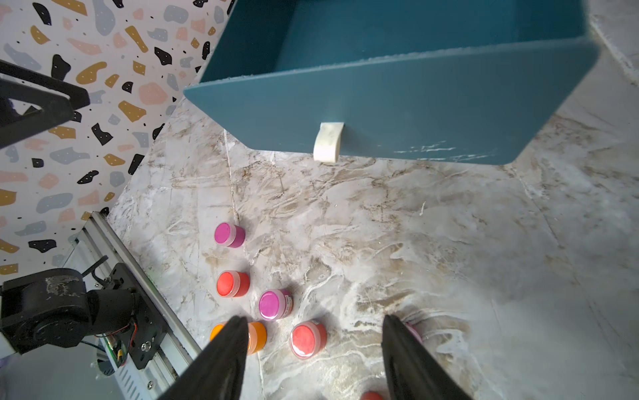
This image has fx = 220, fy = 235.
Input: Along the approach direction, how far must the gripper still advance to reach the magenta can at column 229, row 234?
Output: 212 millimeters along the approach axis.
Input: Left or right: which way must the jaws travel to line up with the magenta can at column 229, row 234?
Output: The answer is left.
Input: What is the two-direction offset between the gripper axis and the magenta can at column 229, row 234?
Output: You'd move 129 millimeters left and 104 millimeters down.
